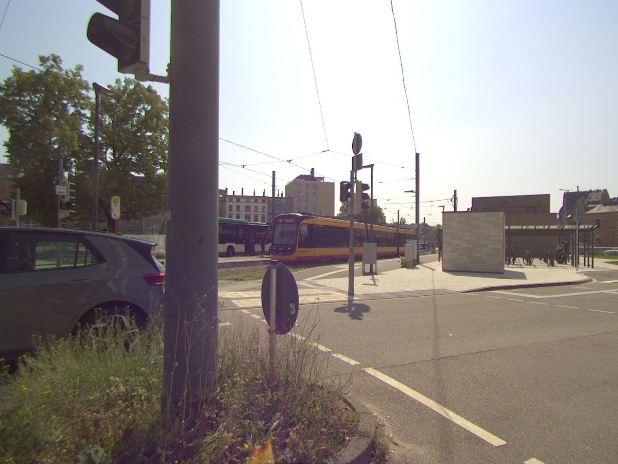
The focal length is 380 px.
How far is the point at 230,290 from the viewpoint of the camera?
1064cm

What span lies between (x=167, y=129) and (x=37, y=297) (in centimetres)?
263

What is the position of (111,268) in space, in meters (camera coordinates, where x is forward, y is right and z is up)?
(4.13, -2.19, -0.38)

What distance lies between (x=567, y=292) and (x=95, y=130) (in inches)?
518

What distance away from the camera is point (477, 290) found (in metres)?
11.7

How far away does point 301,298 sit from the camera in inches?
390

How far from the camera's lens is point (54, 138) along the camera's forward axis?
144 ft

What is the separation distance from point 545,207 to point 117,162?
5410 centimetres

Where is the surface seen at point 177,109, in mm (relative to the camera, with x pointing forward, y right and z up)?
(2383, -835, 742)

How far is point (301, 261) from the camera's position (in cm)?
2458

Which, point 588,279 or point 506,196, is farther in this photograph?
point 506,196

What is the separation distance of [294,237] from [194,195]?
22.9 metres

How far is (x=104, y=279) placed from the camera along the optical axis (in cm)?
405

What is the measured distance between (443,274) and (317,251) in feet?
41.4

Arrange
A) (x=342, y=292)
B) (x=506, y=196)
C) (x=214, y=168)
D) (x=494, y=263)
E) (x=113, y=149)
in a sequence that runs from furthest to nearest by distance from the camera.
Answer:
1. (x=506, y=196)
2. (x=113, y=149)
3. (x=494, y=263)
4. (x=342, y=292)
5. (x=214, y=168)

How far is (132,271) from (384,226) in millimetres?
38712

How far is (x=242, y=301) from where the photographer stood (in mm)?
9012

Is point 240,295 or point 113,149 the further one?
point 113,149

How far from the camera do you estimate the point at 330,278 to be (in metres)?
13.7

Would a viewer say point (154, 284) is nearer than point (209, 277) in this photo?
No

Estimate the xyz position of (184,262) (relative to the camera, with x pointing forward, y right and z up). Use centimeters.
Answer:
(236, -79, -18)

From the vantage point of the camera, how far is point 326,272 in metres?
15.8

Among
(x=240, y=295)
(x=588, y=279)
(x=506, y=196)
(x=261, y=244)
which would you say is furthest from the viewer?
(x=506, y=196)
